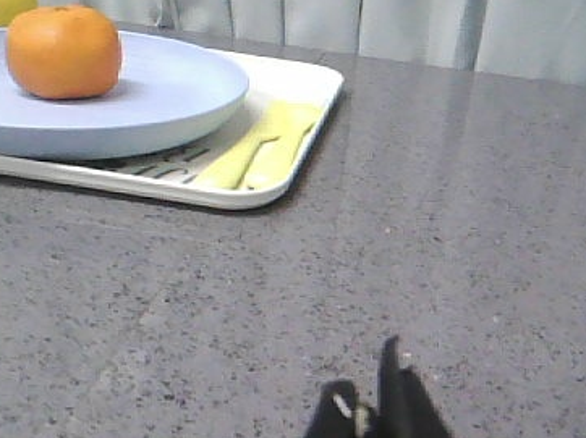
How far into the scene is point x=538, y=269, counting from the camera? Roughly 40.3 cm.
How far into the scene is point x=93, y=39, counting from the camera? Roughly 52.9 cm.
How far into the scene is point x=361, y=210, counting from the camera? Roughly 45.2 cm.
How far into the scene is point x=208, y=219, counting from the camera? Roughly 42.9 cm.
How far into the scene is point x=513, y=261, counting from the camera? Roughly 41.0 cm.
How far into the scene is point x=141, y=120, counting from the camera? Roughly 53.2 cm.
